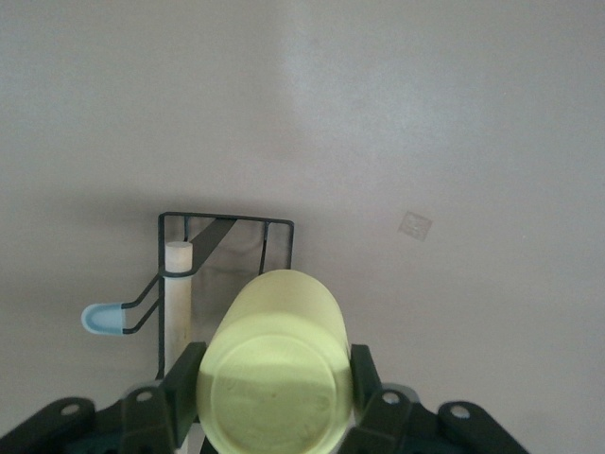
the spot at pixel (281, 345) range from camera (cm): 13
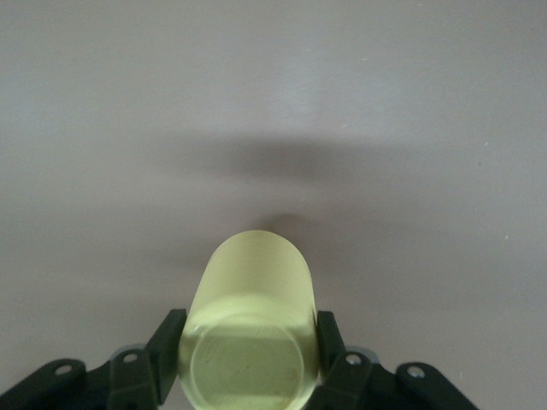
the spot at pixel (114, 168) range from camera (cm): 28
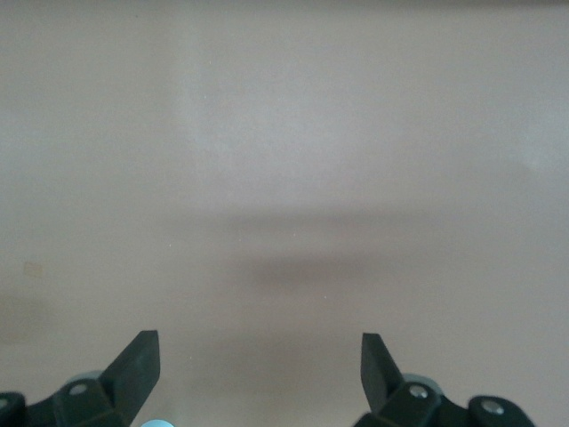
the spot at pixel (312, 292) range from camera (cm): 58
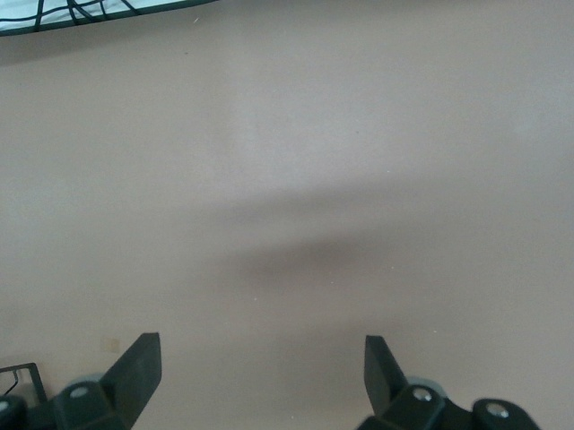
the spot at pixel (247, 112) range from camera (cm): 48
